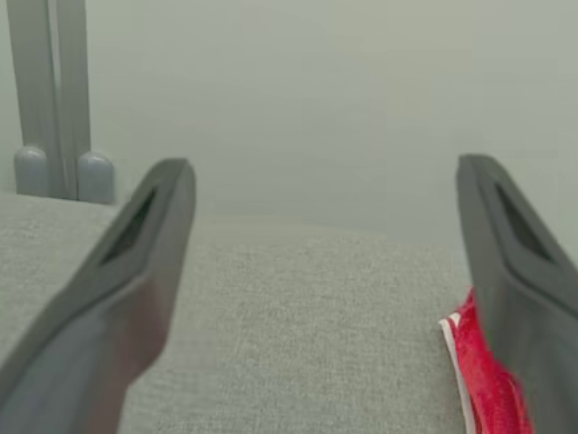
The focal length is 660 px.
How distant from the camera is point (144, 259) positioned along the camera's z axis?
0.086m

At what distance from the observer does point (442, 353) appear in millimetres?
362

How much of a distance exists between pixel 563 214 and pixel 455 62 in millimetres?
233

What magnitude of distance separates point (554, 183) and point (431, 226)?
0.146 meters

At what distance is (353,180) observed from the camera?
2.457ft

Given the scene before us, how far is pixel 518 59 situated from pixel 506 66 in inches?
0.53

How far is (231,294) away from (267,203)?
0.392 m

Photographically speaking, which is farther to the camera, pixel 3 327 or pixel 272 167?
pixel 272 167

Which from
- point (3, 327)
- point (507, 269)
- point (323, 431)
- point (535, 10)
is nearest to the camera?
point (507, 269)

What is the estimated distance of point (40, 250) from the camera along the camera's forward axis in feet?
1.305

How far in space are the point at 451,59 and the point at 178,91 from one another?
29.0 centimetres

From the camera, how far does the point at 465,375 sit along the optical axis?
319mm

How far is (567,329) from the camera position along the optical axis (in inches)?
3.13

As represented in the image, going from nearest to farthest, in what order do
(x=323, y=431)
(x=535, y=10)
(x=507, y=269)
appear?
(x=507, y=269), (x=323, y=431), (x=535, y=10)

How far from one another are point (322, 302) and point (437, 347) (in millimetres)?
68

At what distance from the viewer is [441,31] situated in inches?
25.30

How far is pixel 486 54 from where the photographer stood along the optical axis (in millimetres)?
655

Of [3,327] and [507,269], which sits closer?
[507,269]

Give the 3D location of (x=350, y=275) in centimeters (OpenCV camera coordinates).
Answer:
(3.8, 3.5, 41.1)

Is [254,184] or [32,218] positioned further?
[254,184]

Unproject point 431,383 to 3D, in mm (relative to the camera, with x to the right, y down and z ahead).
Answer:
(72, 83, 343)

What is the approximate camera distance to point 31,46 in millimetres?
676

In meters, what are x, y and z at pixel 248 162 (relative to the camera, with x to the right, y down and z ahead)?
(-0.044, -0.062, 0.741)
